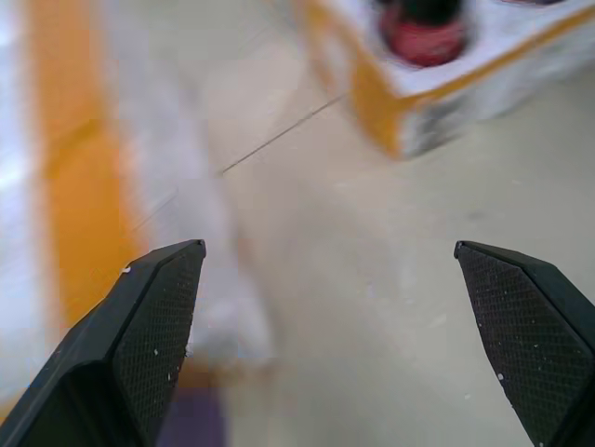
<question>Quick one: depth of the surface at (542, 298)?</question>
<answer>Roughly 69mm.</answer>
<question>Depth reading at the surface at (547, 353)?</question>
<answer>Roughly 67mm.</answer>
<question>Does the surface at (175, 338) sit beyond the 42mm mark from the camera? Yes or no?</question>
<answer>Yes.</answer>
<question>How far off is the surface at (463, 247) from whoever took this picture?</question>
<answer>Roughly 103mm.</answer>
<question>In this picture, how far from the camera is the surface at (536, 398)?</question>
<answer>Roughly 69mm.</answer>
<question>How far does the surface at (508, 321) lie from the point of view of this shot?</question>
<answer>Roughly 79mm.</answer>
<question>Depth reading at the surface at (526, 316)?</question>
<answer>Roughly 73mm.</answer>
